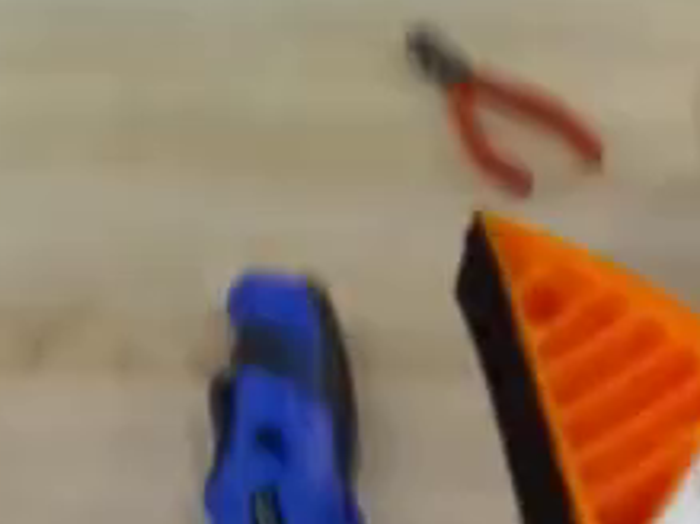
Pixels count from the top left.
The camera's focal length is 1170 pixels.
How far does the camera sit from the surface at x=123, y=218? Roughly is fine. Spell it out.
fifty-five centimetres
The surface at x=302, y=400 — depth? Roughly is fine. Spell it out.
forty-four centimetres
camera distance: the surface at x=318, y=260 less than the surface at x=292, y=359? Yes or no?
no
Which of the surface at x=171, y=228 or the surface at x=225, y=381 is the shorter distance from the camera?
the surface at x=225, y=381
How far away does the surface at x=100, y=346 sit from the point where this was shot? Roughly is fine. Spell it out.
fifty centimetres
